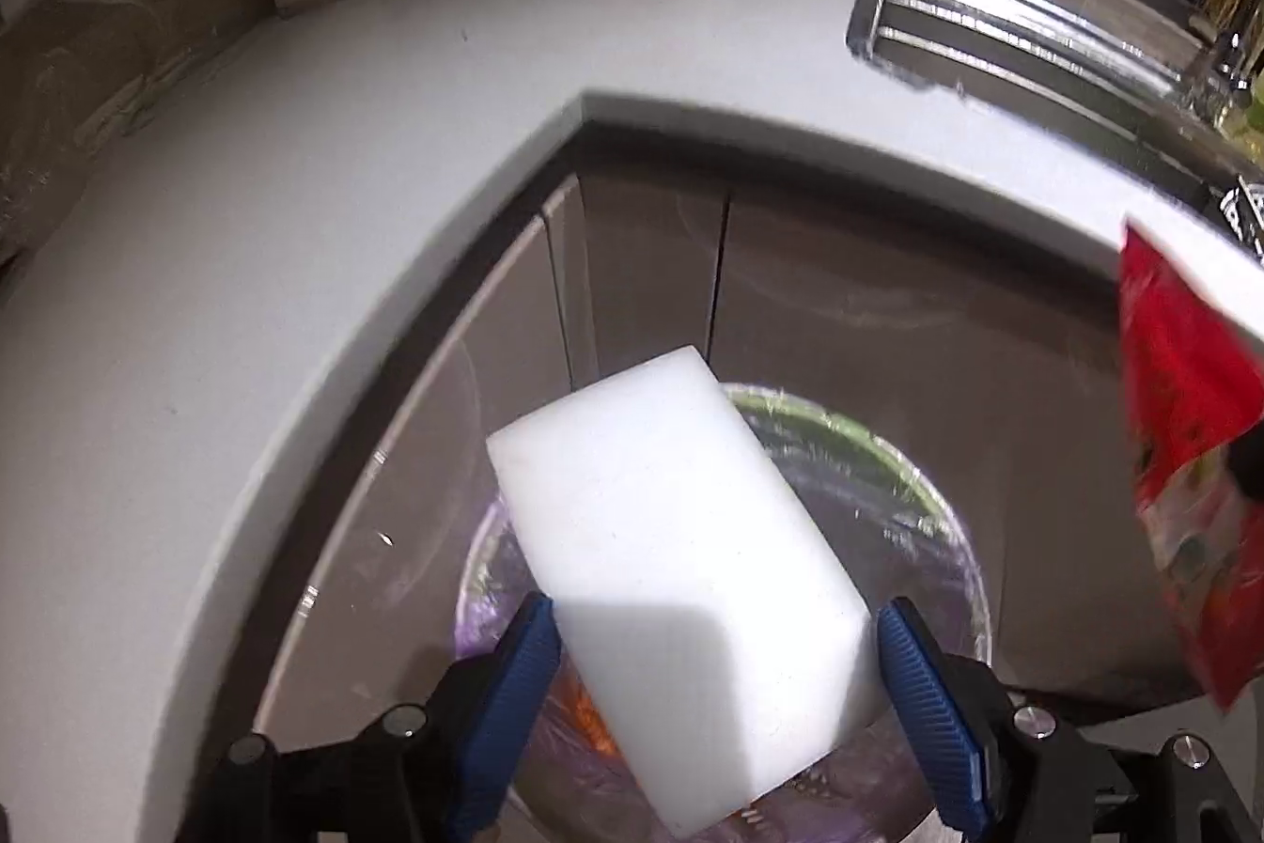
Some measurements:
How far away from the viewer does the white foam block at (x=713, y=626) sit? 0.111 meters.
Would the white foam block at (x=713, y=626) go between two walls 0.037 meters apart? No.
